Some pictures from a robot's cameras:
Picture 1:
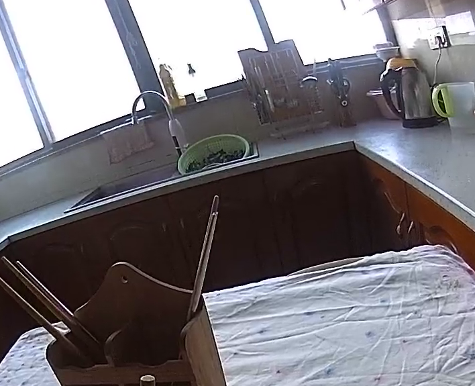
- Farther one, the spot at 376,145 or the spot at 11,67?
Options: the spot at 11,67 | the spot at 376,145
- the spot at 11,67
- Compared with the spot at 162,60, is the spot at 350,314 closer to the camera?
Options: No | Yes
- Yes
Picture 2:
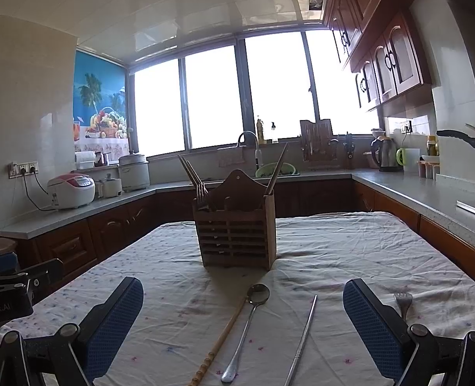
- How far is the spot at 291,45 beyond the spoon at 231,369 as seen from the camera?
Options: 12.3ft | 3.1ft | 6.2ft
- 6.2ft
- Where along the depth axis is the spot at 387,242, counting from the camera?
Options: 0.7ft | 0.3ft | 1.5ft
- 1.5ft
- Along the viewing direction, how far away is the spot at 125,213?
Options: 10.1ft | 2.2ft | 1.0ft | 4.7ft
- 4.7ft
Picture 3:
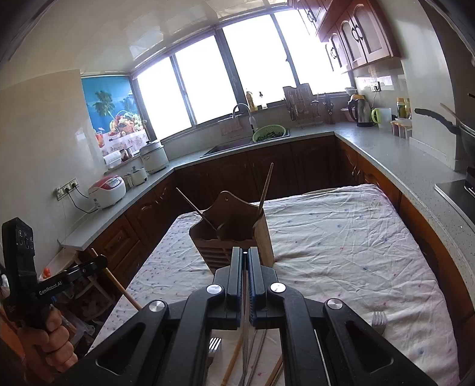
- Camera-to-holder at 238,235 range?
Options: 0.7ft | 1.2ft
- 1.2ft
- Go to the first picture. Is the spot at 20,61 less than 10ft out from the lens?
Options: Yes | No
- Yes
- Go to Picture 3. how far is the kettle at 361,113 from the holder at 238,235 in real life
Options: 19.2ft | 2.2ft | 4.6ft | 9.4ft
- 4.6ft
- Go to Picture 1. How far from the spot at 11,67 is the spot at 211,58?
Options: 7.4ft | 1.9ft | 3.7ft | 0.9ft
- 3.7ft
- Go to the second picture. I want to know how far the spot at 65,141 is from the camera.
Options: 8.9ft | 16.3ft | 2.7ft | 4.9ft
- 4.9ft
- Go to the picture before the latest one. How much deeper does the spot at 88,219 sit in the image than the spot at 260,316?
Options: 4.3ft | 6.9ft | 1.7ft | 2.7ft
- 2.7ft
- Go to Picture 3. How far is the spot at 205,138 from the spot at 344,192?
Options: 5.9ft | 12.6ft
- 5.9ft
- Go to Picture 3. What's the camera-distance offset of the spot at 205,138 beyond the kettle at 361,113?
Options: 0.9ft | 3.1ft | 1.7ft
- 3.1ft
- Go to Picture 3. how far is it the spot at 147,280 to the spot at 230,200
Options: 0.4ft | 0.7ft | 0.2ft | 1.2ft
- 1.2ft
